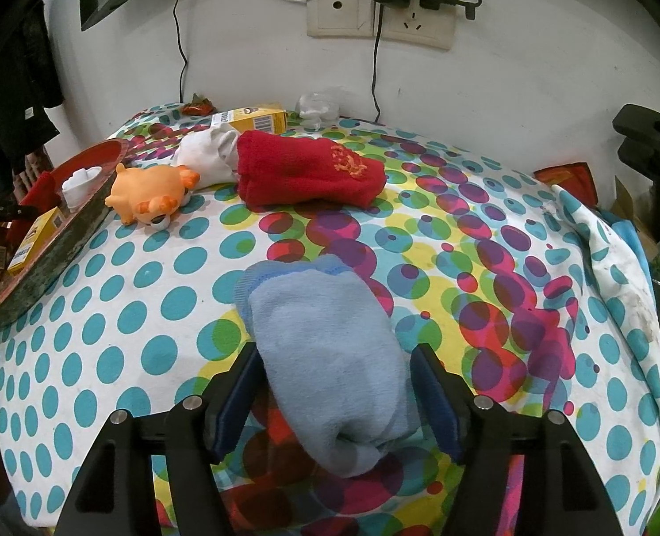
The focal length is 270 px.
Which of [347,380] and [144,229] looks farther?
[144,229]

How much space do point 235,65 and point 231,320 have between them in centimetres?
38.8

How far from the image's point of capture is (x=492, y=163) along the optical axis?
0.251 m

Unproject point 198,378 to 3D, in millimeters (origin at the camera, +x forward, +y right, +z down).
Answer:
(113, -64, 53)

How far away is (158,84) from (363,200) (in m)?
0.542

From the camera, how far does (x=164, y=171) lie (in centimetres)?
16.9

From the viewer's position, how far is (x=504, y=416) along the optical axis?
60 mm

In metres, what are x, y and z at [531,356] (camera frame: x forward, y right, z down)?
(0.107, 0.104, 0.045)

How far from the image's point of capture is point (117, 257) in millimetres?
168

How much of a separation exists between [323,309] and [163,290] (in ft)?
0.367

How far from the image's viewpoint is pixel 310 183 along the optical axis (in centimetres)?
17.4

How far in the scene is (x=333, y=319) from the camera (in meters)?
0.099

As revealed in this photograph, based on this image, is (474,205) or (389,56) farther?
(389,56)

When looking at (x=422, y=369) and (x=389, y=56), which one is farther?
(x=389, y=56)

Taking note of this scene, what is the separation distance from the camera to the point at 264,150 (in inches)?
6.49

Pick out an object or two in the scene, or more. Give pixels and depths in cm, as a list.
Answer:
- dotted tablecloth (117,311): 13.7 cm
- blue sock (327,368): 8.3 cm

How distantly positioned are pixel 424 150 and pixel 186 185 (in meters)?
0.231

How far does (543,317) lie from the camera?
123 millimetres
